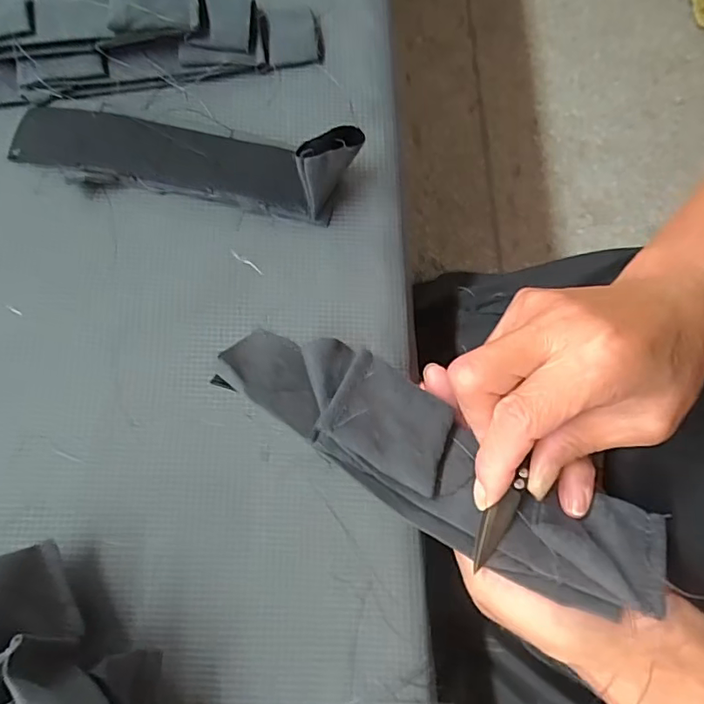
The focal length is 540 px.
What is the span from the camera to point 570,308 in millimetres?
197

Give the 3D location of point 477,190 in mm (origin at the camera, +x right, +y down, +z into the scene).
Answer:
(292, -375, 1251)

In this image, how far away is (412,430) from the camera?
0.722ft

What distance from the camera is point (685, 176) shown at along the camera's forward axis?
1288mm

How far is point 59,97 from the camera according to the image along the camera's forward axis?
0.332 meters

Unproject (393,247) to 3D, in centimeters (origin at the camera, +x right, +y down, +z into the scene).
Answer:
(2.4, -6.2, 32.0)

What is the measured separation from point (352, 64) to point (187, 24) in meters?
0.105

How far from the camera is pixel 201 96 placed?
0.338 meters

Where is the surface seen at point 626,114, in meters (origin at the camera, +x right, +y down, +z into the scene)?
(0.630, -0.547, 1.242)

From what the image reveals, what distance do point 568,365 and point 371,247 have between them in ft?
0.526

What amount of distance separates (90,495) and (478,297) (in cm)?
29.3

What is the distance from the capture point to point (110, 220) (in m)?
0.319

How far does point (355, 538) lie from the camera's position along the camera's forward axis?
0.278m

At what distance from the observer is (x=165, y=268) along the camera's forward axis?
0.311 m

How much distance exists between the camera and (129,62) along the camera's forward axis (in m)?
0.336

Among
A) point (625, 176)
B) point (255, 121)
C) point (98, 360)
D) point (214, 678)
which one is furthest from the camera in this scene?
point (625, 176)

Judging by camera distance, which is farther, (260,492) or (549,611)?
(260,492)

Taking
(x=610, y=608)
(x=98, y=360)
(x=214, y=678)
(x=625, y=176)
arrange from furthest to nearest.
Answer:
(x=625, y=176) > (x=98, y=360) > (x=214, y=678) > (x=610, y=608)

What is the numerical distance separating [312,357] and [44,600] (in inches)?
6.17

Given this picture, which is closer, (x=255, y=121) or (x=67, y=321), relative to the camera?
(x=67, y=321)

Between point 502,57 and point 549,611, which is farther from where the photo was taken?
point 502,57

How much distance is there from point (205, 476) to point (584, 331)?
19.9cm

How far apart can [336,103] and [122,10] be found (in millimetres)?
137
